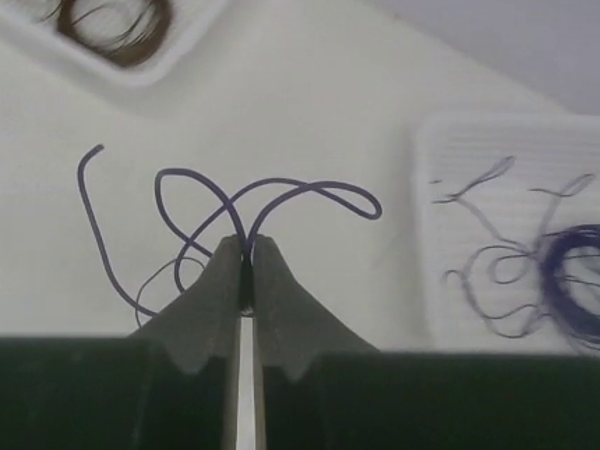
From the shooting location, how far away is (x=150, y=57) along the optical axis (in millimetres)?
590

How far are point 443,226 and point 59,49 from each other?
1.404ft

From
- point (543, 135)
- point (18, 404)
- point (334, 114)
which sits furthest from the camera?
point (334, 114)

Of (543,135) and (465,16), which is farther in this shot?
(465,16)

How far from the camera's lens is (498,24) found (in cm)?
61.7

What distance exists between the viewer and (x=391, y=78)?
64.8 cm

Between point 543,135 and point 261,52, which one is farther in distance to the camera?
point 261,52

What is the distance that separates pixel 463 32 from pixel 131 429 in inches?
27.38

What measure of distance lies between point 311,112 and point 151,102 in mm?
181

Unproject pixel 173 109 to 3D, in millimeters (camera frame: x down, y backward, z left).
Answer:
(-128, -587, 140)

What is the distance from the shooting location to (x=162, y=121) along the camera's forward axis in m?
0.58

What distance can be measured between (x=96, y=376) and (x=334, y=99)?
0.62 meters

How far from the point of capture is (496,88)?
672 millimetres

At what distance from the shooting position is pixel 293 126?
1.996ft

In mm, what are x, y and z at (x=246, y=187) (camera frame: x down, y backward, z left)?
(-41, -578, 58)

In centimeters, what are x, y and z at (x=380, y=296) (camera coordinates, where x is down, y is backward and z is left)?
(7.2, -57.3, -8.1)

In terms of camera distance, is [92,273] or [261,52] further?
[261,52]

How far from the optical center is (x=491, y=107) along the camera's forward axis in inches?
26.09

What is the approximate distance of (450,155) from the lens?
1.881 feet

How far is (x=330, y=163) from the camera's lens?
60.4 cm

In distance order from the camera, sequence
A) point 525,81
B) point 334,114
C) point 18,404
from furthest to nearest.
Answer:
point 525,81
point 334,114
point 18,404

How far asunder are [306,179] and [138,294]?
0.21 m

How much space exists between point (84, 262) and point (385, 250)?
310mm
